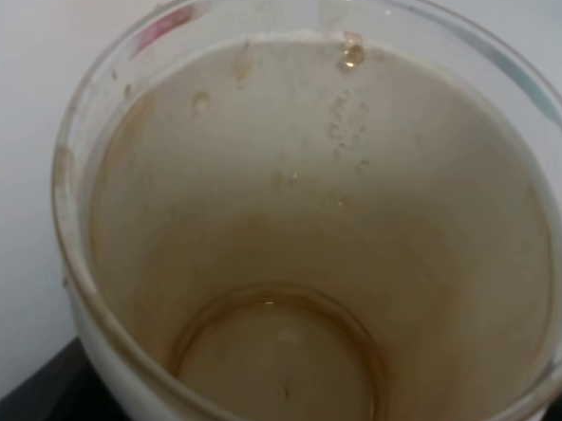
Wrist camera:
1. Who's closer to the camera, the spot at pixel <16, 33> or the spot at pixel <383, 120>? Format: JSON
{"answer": "spot at pixel <383, 120>"}
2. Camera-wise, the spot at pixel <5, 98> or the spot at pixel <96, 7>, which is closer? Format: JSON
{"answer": "spot at pixel <5, 98>"}
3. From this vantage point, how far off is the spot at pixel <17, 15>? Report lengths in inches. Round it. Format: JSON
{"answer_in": 9}
